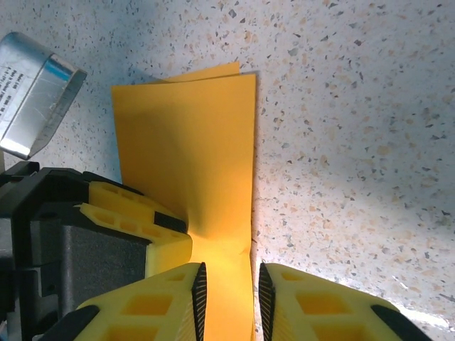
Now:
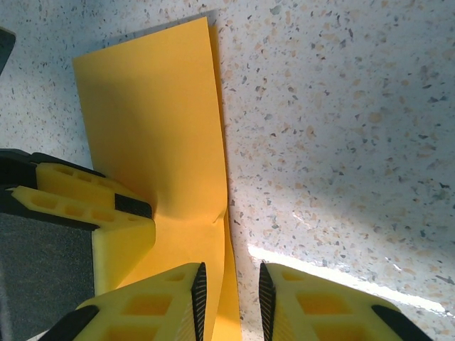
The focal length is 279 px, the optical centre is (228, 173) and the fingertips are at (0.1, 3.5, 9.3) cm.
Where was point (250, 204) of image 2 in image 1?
[267, 224]
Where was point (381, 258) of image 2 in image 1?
[389, 276]
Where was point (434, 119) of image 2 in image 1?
[436, 154]
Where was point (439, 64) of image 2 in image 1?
[439, 107]
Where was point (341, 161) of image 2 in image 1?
[352, 188]
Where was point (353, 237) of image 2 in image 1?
[363, 257]
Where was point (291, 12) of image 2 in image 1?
[307, 54]
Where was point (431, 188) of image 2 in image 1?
[434, 215]
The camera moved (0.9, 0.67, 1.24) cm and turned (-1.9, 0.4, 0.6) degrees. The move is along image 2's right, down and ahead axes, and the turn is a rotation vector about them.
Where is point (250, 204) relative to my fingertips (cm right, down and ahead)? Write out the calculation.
Match in image 1: (267, 224)
Lens distortion: small
Corrected for the turn = (267, 224) rotated by (1.9, -0.4, -0.6) degrees = (265, 214)
Shift in x = 265 - 250 = 15 px
Pixels from centre = 265 - 228 = 37 px
Depth = (focal length * move right - pixels from centre * move ahead) / shift = (279 * 0.9 - 37 * 1.24) / 15 = (251.1 - 45.88) / 15 = 205.22 / 15 = 13.7 cm
Right of the camera = (x - centre x) * depth / focal length = (250 - 228) * 13.7 / 279 = 1.1 cm
Down from the camera = (y - centre y) * depth / focal length = (204 - 173) * 13.7 / 279 = 1.5 cm
From the fingertips = (right, down, depth) - fingertips = (1.1, 1.5, 13.7) - (0.1, 3.5, 9.3) = (1.0, -2.0, 4.4) cm
Would closing now pinch that exact spot? no
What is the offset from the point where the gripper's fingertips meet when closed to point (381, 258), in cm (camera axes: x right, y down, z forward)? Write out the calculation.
Match in image 1: (389, 276)
Lens distortion: small
Corrected for the turn = (389, 276) rotated by (1.9, -0.4, -0.6) degrees = (386, 264)
Shift in y = 264 - 258 = 6 px, too small to triangulate
Depth ≈ 10.8 cm
Right of the camera = (x - centre x) * depth / focal length = (381 - 228) * 10.8 / 279 = 5.9 cm
Down from the camera = (y - centre y) * depth / focal length = (258 - 173) * 10.8 / 279 = 3.3 cm
From the fingertips = (right, down, depth) - fingertips = (5.9, 3.3, 10.8) - (0.1, 3.5, 9.3) = (5.8, -0.2, 1.5) cm
Would closing now pinch that exact spot? no
